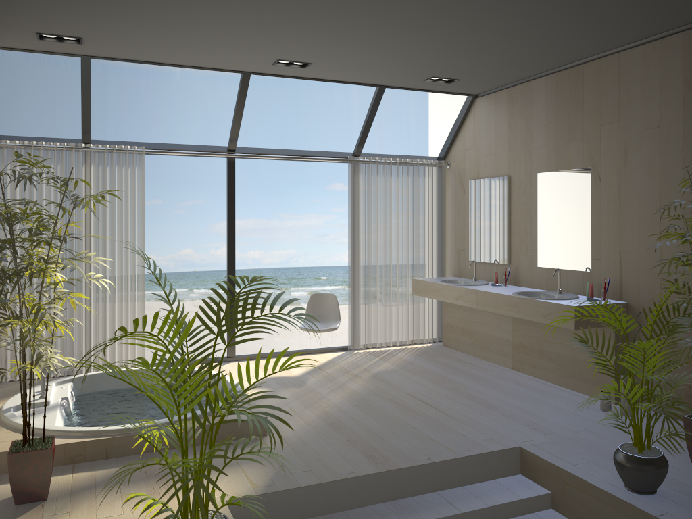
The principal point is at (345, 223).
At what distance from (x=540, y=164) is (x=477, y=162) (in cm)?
98

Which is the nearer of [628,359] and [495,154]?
[628,359]

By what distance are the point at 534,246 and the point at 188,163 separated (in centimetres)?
1204

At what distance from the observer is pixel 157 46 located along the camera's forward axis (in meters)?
4.62

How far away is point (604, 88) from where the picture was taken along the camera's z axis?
481cm

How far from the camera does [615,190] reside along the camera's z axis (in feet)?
15.5

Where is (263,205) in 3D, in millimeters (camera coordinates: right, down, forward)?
(-2274, -490, 16430)

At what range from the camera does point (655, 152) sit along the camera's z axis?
437 centimetres

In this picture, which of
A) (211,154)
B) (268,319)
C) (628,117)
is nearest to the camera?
(268,319)

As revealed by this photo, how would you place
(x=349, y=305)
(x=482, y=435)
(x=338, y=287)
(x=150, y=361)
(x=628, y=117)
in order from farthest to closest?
(x=338, y=287), (x=150, y=361), (x=349, y=305), (x=628, y=117), (x=482, y=435)

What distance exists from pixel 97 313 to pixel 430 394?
3.04 m

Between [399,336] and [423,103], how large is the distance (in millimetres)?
11462

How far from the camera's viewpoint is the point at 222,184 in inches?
636

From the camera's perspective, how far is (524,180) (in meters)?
5.70

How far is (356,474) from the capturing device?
3306 millimetres

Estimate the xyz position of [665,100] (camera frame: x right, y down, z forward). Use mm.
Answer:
(2299, -885, 4297)

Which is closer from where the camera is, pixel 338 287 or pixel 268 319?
pixel 268 319

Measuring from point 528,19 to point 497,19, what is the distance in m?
0.21

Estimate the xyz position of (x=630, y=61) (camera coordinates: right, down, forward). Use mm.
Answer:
(2175, -1238, 4580)

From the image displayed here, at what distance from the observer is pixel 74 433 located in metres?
3.54

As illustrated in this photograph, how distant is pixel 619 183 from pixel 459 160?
222 centimetres

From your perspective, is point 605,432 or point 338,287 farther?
point 338,287

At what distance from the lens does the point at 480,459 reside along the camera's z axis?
359 cm
